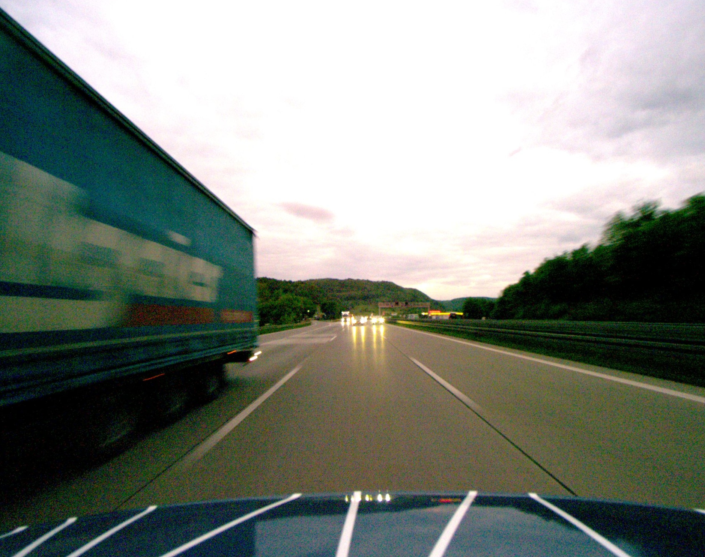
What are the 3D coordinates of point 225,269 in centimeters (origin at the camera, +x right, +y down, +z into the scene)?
(-266, -15, 730)

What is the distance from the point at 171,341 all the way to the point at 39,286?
2.18m

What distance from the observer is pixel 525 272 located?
76.4 m

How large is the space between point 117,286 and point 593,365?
450 inches

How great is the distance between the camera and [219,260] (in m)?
7.11

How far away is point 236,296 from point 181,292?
250 cm

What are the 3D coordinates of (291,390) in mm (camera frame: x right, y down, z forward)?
(-1399, 2587, 7615)

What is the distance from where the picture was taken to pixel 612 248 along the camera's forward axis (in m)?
56.5

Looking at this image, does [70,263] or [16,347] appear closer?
[16,347]

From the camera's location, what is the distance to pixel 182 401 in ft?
17.4

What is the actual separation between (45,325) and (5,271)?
553mm

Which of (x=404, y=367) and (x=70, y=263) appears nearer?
(x=70, y=263)

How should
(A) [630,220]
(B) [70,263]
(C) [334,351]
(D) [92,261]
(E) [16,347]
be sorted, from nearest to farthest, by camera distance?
1. (E) [16,347]
2. (B) [70,263]
3. (D) [92,261]
4. (C) [334,351]
5. (A) [630,220]

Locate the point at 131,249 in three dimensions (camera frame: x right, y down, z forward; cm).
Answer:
(-275, -33, 439)

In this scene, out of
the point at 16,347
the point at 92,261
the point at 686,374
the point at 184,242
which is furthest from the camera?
the point at 686,374

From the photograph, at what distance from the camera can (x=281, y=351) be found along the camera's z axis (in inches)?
663

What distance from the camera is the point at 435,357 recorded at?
12.7 meters

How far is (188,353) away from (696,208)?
60.3m

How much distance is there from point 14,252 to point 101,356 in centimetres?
127

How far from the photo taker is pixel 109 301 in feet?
12.8

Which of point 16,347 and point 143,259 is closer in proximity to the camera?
point 16,347

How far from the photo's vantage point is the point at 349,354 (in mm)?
14828

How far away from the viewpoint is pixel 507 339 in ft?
54.6
